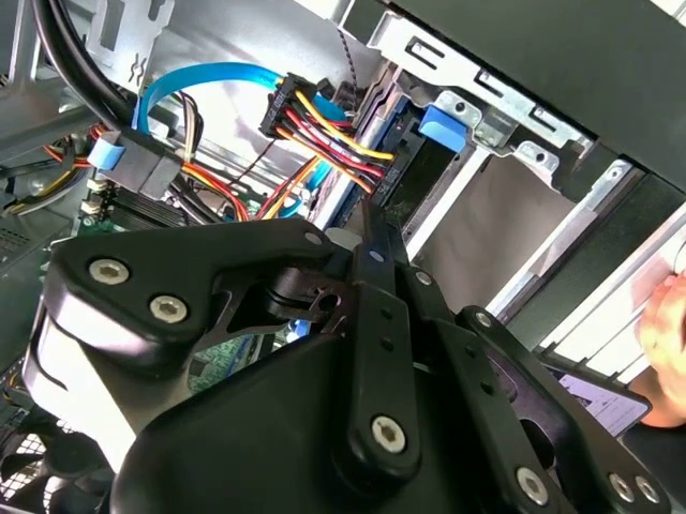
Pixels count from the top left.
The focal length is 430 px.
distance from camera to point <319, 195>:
24 cm
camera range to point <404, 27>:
13 cm
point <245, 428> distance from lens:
6 cm
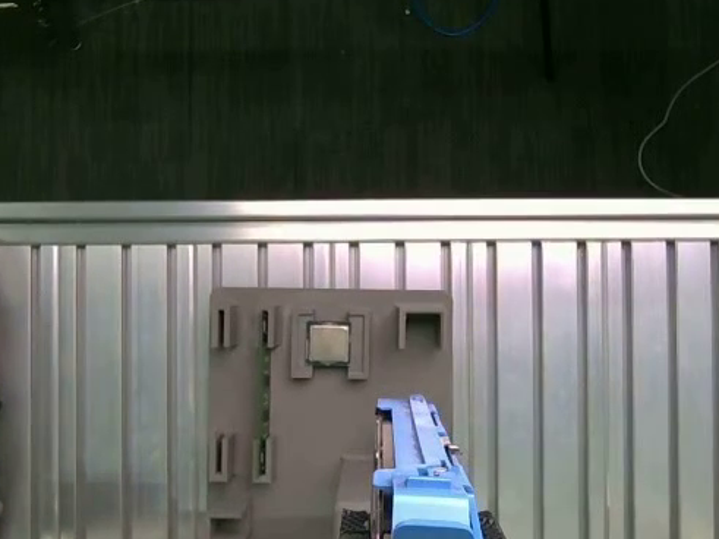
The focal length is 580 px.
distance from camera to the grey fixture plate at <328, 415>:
49 cm
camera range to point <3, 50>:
137 cm
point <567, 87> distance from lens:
133 cm
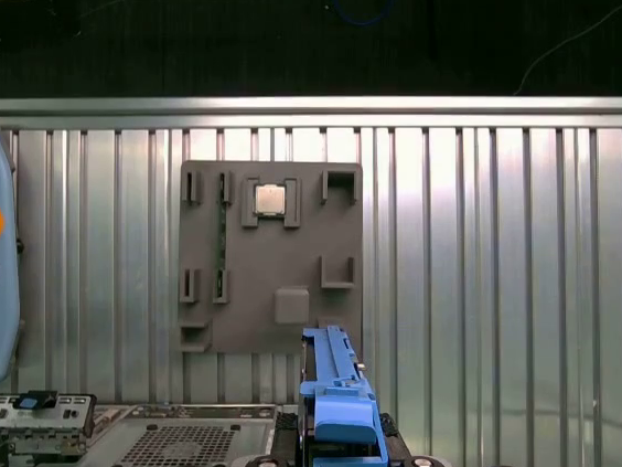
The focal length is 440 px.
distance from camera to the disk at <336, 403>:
12 cm
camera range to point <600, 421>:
50 cm
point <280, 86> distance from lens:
134 cm
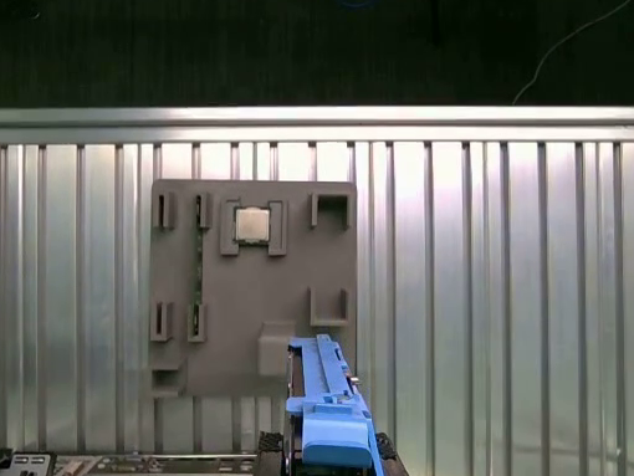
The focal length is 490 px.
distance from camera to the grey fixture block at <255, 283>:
49 cm
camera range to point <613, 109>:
52 cm
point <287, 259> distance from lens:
49 cm
